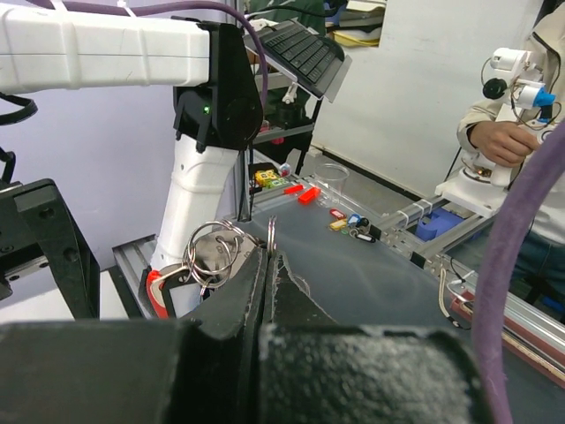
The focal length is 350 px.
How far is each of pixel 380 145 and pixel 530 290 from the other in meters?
1.780

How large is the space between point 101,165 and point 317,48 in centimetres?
50.9

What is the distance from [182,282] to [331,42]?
73.2 centimetres

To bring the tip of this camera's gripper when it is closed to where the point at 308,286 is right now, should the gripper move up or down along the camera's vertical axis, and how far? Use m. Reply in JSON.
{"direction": "down", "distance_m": 0.118}

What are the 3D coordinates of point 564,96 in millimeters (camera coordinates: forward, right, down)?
(686, 568, -238)

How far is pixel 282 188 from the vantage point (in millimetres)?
970

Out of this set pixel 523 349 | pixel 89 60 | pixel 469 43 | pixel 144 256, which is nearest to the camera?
pixel 89 60

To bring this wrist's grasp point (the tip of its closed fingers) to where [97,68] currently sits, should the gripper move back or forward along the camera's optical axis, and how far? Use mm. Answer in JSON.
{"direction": "forward", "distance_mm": 124}

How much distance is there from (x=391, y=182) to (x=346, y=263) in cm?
193.9

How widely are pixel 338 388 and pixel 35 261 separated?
0.291 metres

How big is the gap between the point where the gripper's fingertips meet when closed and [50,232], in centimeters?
14.9

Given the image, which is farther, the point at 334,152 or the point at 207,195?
the point at 334,152

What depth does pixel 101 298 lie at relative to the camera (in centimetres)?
62.1

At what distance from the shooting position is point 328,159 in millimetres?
2956

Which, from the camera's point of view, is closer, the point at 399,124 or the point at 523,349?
the point at 523,349

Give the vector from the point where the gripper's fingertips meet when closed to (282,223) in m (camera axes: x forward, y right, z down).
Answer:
(0.685, 0.011, 0.002)

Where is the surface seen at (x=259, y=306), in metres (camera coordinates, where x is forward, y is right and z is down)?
(0.088, -0.005, 0.023)

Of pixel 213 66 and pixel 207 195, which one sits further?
pixel 207 195

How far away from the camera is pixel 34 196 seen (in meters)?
0.202

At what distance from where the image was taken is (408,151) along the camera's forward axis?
234.2cm

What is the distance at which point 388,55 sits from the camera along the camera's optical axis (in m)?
2.243

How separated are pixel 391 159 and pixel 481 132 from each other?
1.797m

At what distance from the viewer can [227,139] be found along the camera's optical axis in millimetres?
369

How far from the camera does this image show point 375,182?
8.556 ft

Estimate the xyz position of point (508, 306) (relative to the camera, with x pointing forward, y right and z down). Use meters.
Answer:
(0.633, 0.420, 0.168)

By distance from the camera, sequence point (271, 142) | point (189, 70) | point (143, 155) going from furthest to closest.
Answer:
point (271, 142) > point (143, 155) > point (189, 70)

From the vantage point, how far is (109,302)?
2.016 feet
